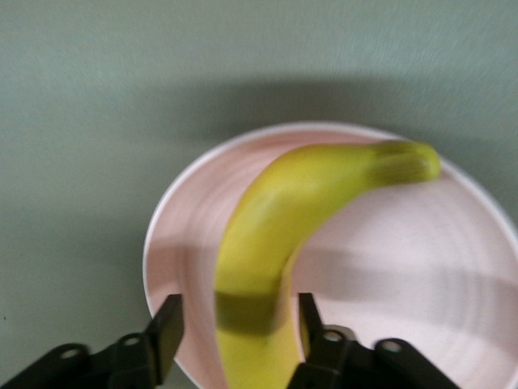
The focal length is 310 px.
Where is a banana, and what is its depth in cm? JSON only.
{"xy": [304, 186], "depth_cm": 12.8}
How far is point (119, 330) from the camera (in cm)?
24.6
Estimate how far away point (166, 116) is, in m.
0.18
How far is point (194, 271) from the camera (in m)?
0.20
